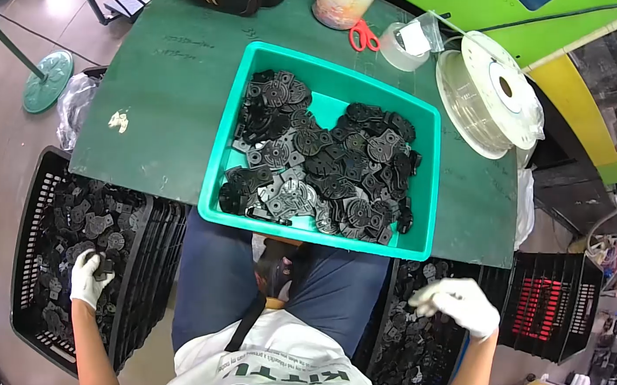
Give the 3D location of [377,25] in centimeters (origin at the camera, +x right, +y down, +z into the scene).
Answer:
(16.4, -38.4, 52.1)

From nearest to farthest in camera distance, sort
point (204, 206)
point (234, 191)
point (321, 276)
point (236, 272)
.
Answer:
point (204, 206) → point (234, 191) → point (236, 272) → point (321, 276)

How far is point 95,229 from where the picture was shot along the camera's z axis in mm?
467

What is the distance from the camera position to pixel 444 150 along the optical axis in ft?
1.695

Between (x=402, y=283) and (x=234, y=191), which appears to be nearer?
(x=234, y=191)

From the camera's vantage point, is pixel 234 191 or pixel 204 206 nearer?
pixel 204 206

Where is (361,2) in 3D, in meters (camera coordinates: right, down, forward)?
(0.102, -0.344, 0.394)

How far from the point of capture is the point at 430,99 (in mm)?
519

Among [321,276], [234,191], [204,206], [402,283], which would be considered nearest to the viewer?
[204,206]

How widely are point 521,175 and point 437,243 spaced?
3.901ft

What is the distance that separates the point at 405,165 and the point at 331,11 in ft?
1.046

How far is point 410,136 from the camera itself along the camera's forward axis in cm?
46.2

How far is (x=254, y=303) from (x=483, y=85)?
0.643 meters

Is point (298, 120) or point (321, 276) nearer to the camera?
point (298, 120)

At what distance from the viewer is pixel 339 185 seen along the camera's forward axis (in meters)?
0.397

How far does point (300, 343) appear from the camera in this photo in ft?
1.316

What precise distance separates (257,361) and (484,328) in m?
0.321

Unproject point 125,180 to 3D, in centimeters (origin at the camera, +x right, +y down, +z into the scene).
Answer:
(-27.6, -2.1, 34.2)

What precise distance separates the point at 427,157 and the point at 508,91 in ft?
1.090

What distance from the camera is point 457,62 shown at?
511 millimetres

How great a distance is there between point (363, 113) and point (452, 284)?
0.305 m

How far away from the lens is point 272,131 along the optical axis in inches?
14.68

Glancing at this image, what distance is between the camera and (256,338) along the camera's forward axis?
398 millimetres
